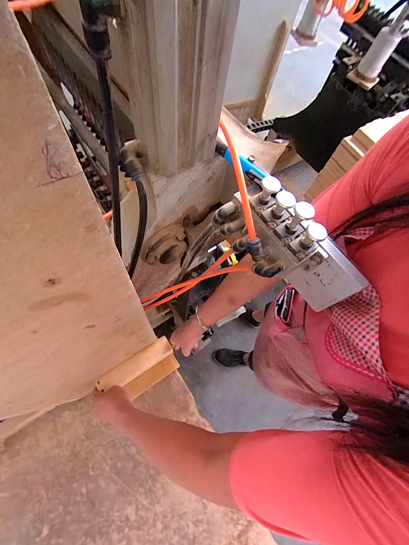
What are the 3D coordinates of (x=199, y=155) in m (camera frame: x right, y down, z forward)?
(-0.004, -0.122, 0.241)

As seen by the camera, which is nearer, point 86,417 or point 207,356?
point 86,417

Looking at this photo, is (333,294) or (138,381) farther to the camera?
(138,381)

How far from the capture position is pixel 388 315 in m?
0.197

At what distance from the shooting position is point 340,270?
0.712ft

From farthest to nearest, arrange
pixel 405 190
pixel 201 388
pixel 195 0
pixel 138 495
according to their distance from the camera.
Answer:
1. pixel 201 388
2. pixel 138 495
3. pixel 405 190
4. pixel 195 0

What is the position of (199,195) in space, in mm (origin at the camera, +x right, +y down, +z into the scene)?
(-6, -100, 295)

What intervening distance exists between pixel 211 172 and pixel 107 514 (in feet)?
2.501

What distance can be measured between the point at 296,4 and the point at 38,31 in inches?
77.51

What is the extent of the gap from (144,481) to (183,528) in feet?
0.448

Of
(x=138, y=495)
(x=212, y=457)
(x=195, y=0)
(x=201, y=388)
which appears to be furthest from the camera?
(x=201, y=388)

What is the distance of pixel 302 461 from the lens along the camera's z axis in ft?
0.642

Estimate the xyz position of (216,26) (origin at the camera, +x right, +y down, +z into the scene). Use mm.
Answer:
(9, -165, 158)

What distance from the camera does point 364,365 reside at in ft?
0.674

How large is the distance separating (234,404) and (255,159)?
1.169 m

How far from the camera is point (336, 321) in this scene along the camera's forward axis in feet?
0.791

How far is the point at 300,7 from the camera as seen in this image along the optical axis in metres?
1.646

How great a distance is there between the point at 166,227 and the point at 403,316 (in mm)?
273

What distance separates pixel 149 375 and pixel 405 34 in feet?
4.112

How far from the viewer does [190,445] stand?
0.987 feet

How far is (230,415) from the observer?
3.512 feet

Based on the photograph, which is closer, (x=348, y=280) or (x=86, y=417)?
(x=348, y=280)

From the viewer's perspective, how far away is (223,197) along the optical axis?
33.5cm
